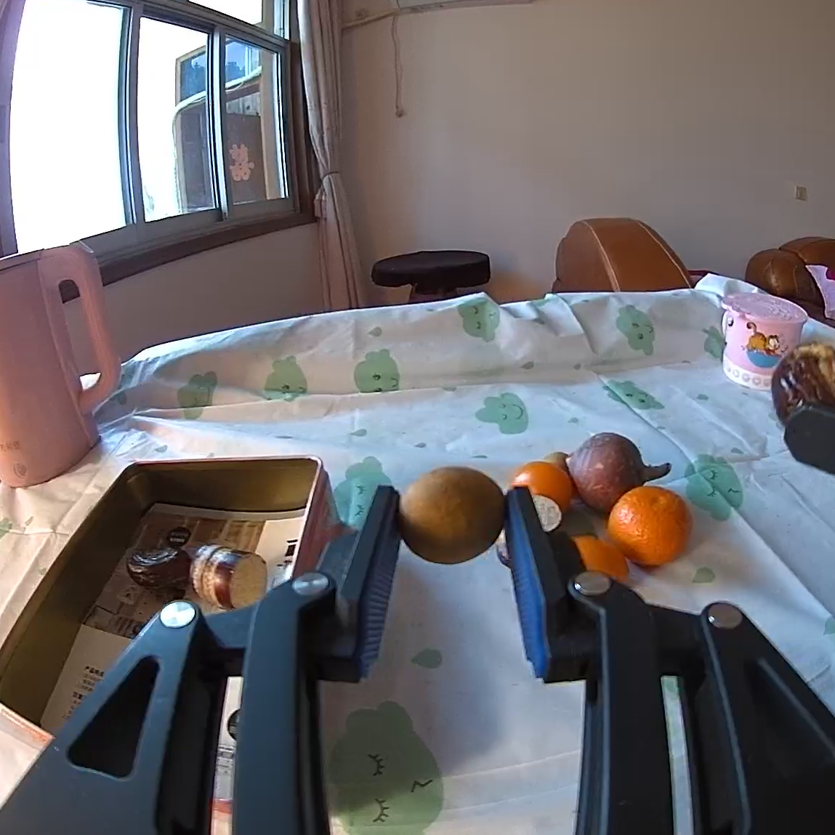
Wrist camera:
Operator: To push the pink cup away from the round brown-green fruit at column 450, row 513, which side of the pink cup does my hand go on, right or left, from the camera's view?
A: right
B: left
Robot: B
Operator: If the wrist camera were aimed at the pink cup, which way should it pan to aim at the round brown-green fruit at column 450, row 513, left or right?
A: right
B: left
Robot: B
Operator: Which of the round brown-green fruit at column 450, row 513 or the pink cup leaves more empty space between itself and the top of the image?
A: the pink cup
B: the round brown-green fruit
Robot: B
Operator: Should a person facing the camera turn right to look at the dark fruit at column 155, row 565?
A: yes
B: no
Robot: A
